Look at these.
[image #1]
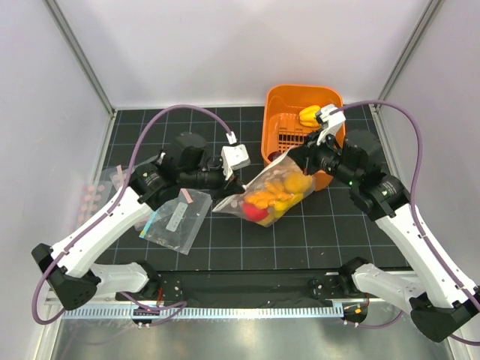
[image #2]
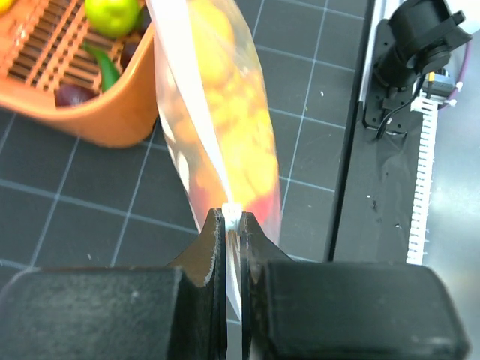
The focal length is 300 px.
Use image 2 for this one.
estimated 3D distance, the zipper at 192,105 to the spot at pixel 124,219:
33cm.
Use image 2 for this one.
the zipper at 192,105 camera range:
13cm.
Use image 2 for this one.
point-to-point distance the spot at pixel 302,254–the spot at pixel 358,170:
15cm.
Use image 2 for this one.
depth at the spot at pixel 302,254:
42cm.
